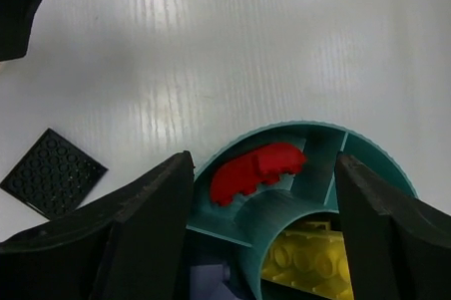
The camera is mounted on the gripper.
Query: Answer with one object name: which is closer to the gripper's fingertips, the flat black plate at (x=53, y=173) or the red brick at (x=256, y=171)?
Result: red brick
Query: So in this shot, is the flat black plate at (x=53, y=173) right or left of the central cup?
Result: left
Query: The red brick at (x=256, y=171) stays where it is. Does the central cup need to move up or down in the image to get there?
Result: up
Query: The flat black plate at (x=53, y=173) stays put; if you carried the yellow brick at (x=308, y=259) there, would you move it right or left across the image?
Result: left
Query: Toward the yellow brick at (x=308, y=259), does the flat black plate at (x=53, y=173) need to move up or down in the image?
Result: down
